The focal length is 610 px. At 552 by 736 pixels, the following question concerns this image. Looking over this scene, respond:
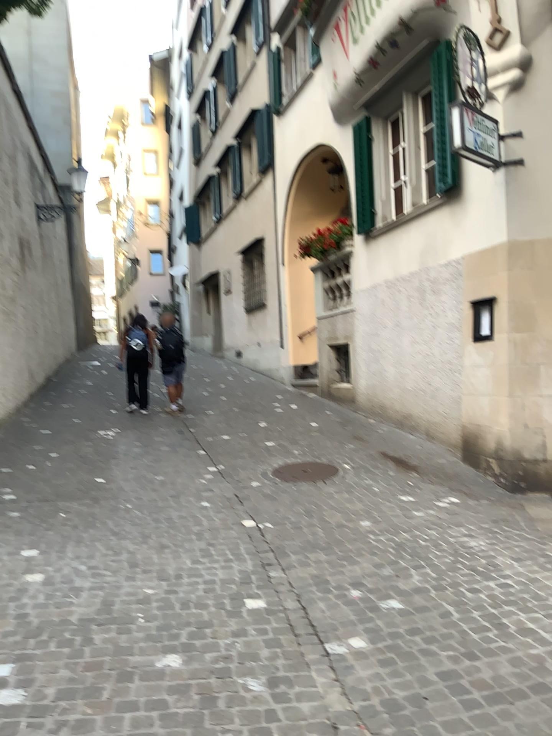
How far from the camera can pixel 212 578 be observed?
11.8 ft

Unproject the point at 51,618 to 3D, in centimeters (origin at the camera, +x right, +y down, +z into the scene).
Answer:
(-110, 128, 302)

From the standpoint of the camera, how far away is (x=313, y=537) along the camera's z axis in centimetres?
432

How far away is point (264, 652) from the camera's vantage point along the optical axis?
276 centimetres

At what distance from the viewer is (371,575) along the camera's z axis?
11.9ft

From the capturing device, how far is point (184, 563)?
3.81 metres

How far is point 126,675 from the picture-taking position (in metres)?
2.53

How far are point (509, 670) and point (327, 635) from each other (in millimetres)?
818

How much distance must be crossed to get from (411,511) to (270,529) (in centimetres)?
115

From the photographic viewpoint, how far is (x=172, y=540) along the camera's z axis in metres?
4.23

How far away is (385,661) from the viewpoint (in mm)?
2660

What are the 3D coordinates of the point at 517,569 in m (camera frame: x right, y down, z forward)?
(1.44, 1.24, 3.61)

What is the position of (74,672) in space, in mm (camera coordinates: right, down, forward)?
(-833, 1302, 2541)

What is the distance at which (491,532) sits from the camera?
14.1 feet

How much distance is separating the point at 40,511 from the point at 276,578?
2.23 meters
